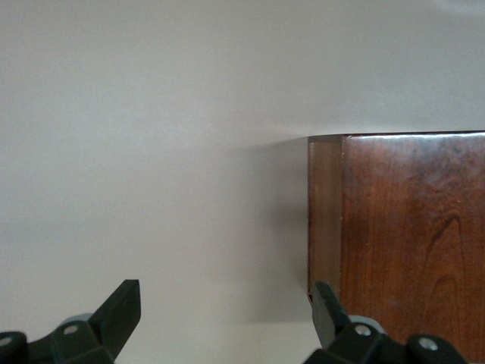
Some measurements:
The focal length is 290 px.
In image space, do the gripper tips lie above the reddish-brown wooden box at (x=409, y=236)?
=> No.
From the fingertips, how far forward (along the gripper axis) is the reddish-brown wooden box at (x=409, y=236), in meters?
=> 0.241 m ahead.
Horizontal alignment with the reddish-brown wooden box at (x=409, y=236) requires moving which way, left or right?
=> Right, that's it.
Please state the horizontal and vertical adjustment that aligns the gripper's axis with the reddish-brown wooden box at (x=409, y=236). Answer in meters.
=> Go 0.239 m to the right and 0.030 m down.
